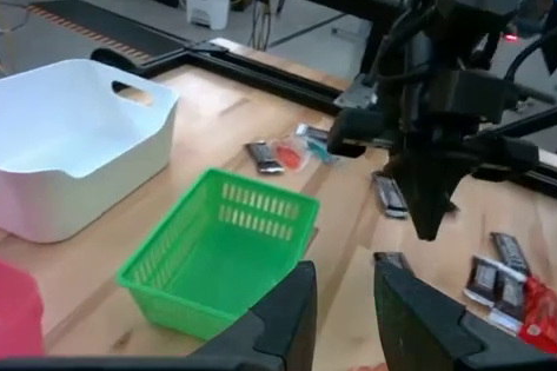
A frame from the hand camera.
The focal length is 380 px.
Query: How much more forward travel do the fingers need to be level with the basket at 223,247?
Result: 23 cm from the fingertips.
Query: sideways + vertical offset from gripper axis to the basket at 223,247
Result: In the gripper frame, pointing the fingers straight at the basket at 223,247 calls for a shift of 10 cm to the left and 10 cm down.
